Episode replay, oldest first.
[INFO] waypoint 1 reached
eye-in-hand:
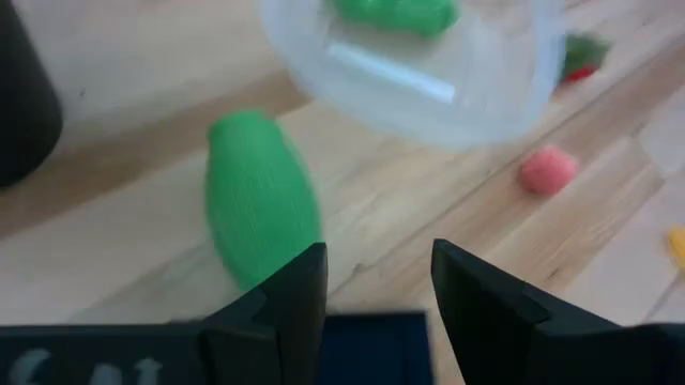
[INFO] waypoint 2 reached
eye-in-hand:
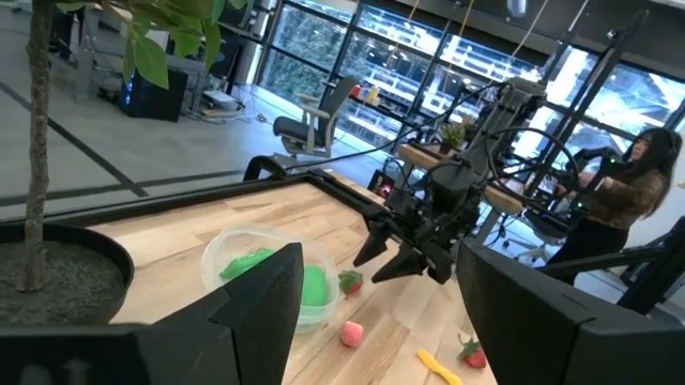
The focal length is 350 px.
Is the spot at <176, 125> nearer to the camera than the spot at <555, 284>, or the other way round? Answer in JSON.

{"value": "spot at <555, 284>"}

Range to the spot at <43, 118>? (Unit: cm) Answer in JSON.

{"value_cm": 20.5}

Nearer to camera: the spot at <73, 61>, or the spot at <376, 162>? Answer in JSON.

{"value": "spot at <73, 61>"}

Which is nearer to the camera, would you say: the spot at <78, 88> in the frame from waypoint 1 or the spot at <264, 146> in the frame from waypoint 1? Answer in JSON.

{"value": "spot at <264, 146> in the frame from waypoint 1"}

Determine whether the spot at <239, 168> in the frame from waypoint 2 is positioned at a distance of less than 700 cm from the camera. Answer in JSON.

{"value": true}

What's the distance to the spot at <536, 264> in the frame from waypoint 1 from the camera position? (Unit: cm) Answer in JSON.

{"value_cm": 20.4}

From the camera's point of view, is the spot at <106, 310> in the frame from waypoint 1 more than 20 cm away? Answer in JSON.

{"value": false}

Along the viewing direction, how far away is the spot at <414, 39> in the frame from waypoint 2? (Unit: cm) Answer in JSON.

{"value_cm": 438.9}

